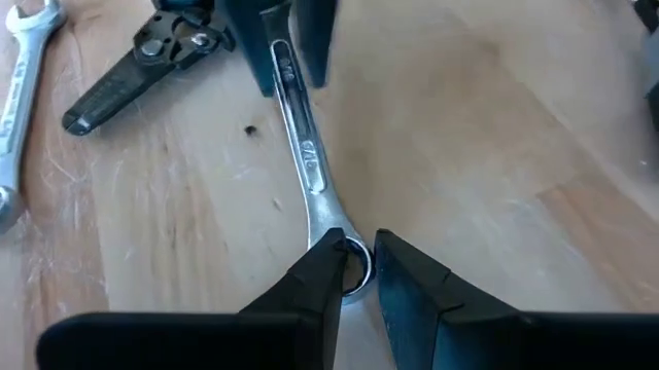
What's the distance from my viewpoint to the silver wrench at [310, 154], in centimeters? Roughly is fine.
About 11cm

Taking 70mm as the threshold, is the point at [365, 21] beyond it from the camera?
Yes

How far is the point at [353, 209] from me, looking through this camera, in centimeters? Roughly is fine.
About 11cm

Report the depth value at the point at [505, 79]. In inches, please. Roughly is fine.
About 5in

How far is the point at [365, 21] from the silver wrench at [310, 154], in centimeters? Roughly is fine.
About 7cm

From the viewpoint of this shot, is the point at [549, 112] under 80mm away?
No

